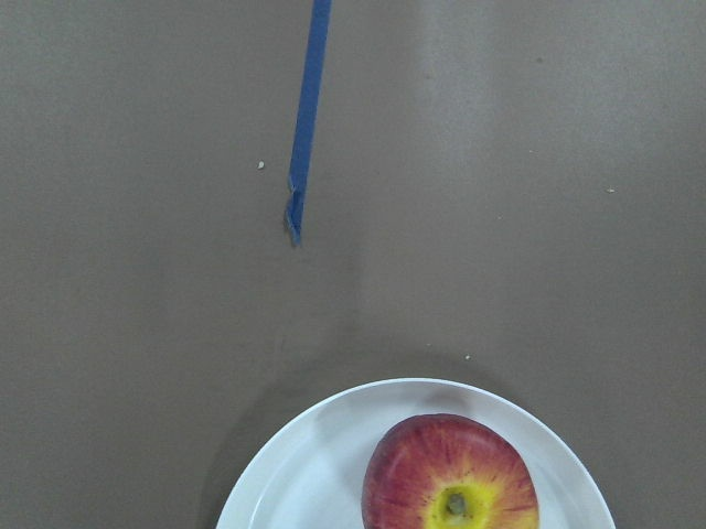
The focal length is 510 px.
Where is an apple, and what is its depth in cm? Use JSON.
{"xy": [442, 471], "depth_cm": 18.9}
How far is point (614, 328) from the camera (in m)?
0.26
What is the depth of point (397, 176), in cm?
26.7
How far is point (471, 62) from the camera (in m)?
0.28
